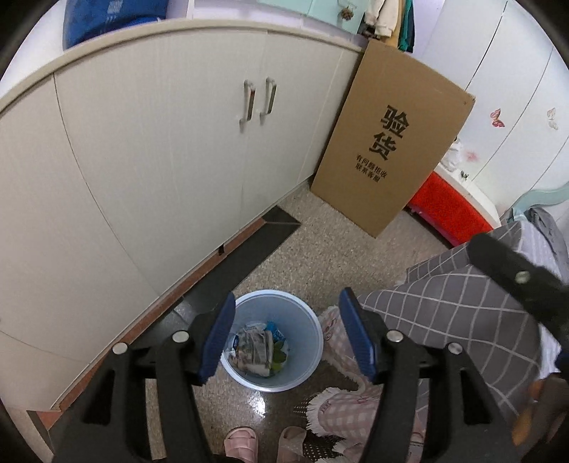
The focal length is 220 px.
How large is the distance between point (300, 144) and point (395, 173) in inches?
16.28

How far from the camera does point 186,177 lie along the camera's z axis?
0.422 meters

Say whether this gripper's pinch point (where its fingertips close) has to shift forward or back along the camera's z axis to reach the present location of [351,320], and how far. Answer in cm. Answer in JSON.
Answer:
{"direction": "back", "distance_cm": 3.5}

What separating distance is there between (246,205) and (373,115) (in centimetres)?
60.0

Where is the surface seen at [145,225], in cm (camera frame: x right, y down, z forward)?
(-30.4, -2.7, 39.9)

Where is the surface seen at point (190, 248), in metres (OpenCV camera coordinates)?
(-0.290, 0.030, 0.613)

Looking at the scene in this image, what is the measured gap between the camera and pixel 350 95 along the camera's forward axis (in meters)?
0.703

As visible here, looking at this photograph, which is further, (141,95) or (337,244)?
(337,244)

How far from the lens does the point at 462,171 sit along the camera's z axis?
105.5 centimetres

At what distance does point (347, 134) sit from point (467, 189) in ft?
2.701

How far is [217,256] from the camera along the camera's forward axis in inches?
31.87

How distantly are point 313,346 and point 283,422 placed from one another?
34.6 cm

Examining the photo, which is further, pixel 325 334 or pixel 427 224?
pixel 427 224

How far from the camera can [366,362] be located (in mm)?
69

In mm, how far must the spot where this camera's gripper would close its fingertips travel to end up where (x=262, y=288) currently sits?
692

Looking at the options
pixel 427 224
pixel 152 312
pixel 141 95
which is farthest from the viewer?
pixel 427 224

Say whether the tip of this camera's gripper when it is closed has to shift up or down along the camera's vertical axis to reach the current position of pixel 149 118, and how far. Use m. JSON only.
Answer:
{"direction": "up", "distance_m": 0.222}

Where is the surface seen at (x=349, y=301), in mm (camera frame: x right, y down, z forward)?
(32, 32, 104)

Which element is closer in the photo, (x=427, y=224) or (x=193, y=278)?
(x=193, y=278)

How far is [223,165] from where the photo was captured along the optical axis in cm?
50.0

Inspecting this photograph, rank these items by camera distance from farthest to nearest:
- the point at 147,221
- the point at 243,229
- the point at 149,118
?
1. the point at 243,229
2. the point at 147,221
3. the point at 149,118

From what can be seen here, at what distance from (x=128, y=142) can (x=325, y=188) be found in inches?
37.33

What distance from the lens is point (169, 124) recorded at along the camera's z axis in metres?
0.294

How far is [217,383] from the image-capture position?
0.569m

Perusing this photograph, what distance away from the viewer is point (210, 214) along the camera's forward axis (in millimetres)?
592

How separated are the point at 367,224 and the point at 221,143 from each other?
836 millimetres

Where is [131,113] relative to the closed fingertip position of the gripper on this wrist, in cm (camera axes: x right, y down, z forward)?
(-22.6, -21.7, 8.8)
